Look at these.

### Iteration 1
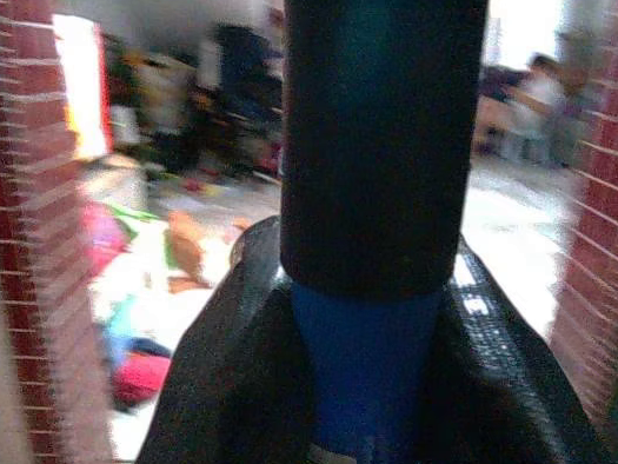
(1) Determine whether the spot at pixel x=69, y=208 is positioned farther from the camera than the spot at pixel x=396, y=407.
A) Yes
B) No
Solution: A)
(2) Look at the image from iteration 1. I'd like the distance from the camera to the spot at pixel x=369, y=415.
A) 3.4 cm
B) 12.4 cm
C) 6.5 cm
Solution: C)

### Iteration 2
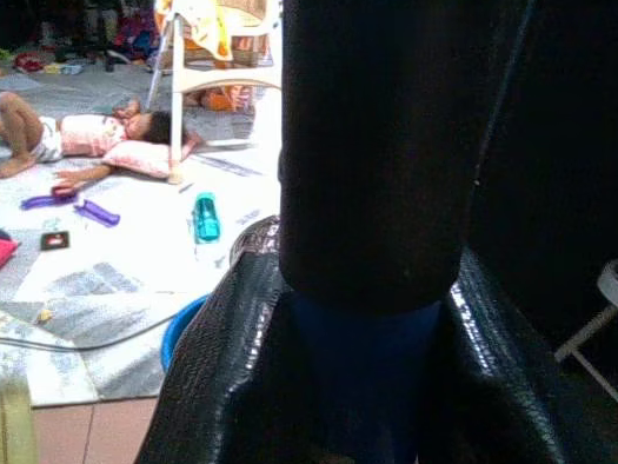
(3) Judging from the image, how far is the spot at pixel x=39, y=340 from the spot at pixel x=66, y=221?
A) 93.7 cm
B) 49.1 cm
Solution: B)
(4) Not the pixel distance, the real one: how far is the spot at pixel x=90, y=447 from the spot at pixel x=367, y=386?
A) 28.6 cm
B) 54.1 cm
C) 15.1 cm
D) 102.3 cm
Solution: D)
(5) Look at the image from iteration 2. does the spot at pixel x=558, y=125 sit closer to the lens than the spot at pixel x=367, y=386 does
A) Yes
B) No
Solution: B)
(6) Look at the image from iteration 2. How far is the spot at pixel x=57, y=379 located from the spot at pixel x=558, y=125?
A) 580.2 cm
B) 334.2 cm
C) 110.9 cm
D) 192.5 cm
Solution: C)
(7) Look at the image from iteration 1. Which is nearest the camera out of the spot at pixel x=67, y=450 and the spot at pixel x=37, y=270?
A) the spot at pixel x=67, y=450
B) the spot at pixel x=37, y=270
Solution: B)
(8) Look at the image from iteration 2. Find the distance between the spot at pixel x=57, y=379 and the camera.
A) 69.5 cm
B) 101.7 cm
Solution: B)
